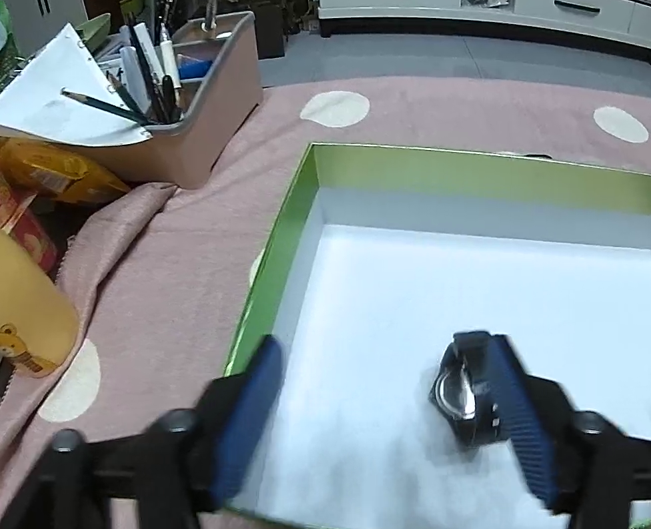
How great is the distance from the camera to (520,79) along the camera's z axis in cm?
128.0

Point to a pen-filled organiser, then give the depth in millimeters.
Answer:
(201,97), 310 millimeters

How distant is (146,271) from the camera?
29.1 centimetres

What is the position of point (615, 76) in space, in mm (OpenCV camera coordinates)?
(1227, -804, 1295)

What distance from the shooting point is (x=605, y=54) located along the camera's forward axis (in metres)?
1.429

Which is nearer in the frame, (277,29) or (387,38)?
(277,29)

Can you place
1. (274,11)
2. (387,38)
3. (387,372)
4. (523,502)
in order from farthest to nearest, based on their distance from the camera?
(387,38)
(274,11)
(387,372)
(523,502)

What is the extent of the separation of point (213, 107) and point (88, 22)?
26.1 cm

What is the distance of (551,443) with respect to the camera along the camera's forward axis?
0.067m

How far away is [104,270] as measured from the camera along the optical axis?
27.9cm

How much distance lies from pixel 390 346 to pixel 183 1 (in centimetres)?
324.0

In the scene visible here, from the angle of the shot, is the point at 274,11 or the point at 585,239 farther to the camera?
the point at 274,11

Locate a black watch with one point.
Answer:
(465,389)

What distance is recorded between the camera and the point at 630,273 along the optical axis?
0.773 feet

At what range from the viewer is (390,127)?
37.1cm

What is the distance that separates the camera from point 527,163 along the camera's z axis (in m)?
0.218

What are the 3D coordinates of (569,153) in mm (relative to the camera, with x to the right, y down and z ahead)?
(228, -103, 328)

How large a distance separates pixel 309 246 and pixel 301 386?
0.088m

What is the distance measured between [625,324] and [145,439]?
27.1cm
